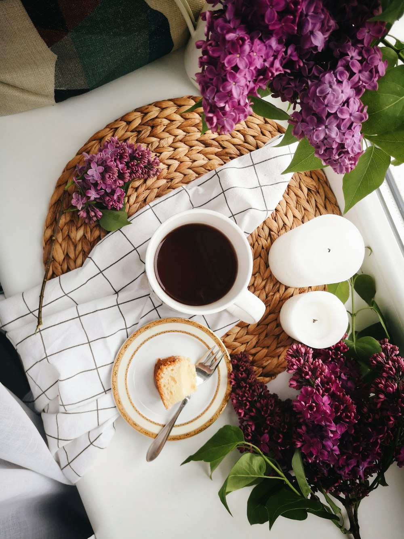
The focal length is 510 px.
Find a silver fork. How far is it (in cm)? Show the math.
Pixel: (202, 377)
Edge pixels: (147, 460), (218, 349)
Span in the image = sqrt((218 - 147)^2 + (460 - 349)^2) = 132 px
Actual span: about 15.2 cm
Distance = focal length * actual span / span in the image = 510 * 15.2 / 132 = 58.7 cm
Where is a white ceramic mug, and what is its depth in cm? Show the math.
Pixel: (243, 275)
Edge pixels: (166, 221), (259, 319)
Span in the image = sqrt((259 - 166)^2 + (319 - 221)^2) = 135 px
Actual span: about 14.8 cm
Distance = focal length * actual span / span in the image = 510 * 14.8 / 135 = 55.9 cm
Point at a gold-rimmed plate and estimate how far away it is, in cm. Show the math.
Pixel: (144, 388)
Edge pixels: (155, 436), (177, 318)
Span in the image = sqrt((177 - 155)^2 + (436 - 318)^2) = 120 px
Actual span: about 14.1 cm
Distance = focal length * actual span / span in the image = 510 * 14.1 / 120 = 59.9 cm
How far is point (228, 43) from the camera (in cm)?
37.3
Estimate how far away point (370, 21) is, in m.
0.373
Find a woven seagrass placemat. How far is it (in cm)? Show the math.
Pixel: (182, 171)
Edge pixels: (93, 134), (324, 288)
Span in the image = sqrt((324 - 93)^2 + (288 - 134)^2) = 278 px
Actual span: about 33.8 cm
Distance = focal length * actual span / span in the image = 510 * 33.8 / 278 = 62.0 cm
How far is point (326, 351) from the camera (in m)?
0.592
